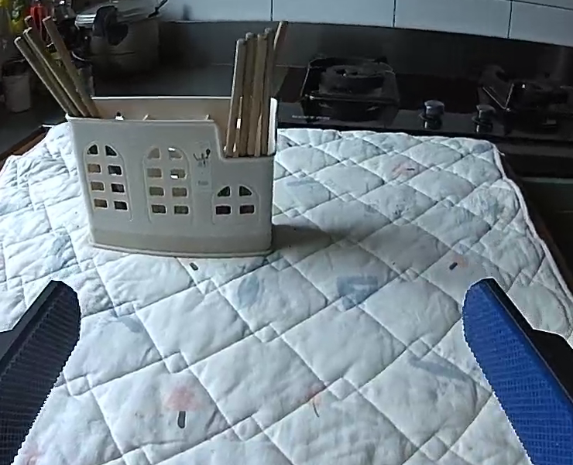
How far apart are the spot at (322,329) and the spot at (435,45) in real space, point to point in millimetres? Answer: Around 1012 mm, point to point.
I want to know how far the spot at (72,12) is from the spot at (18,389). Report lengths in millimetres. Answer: Straight line: 1045 mm.
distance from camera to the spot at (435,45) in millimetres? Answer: The spot at (435,45) sits about 1145 mm away.
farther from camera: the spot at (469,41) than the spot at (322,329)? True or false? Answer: True
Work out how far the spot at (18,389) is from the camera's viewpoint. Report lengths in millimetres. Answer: Looks like 79 mm.
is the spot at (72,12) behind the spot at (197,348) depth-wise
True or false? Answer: True
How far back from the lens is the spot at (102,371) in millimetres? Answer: The depth is 334 mm.
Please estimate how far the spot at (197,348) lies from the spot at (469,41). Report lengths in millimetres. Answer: The distance is about 1111 mm.
